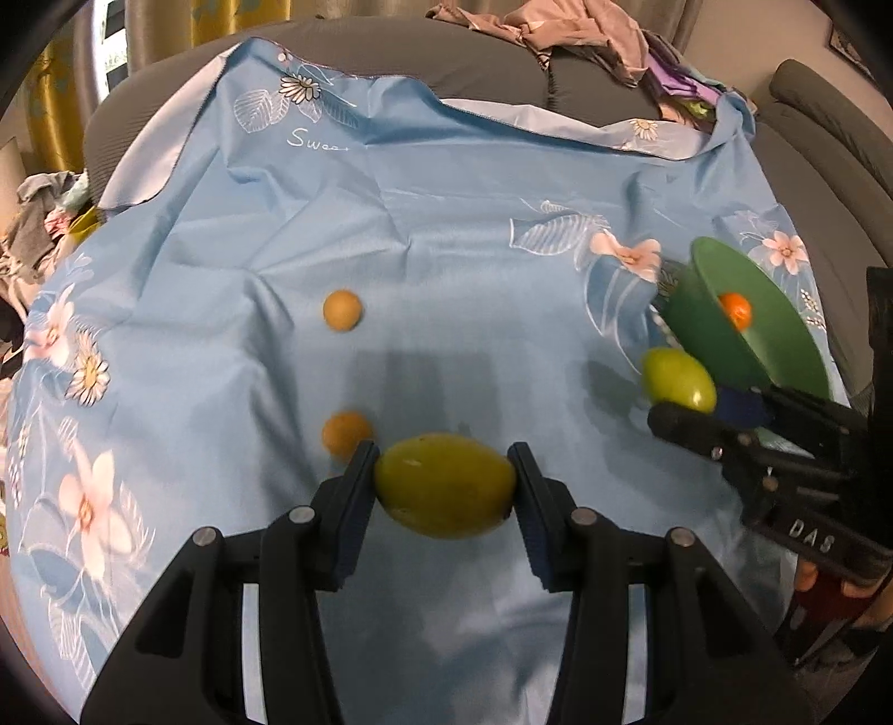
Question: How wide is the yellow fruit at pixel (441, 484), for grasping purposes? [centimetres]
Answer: 4.2 cm, roughly.

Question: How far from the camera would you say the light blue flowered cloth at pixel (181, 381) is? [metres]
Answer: Estimated at 0.159 m.

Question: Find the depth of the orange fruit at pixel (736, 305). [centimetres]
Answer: 25.5 cm, roughly.

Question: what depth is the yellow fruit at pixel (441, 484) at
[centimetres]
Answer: Approximately 9.1 cm.

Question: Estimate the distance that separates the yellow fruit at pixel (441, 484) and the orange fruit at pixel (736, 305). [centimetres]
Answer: Looks like 35.3 cm.

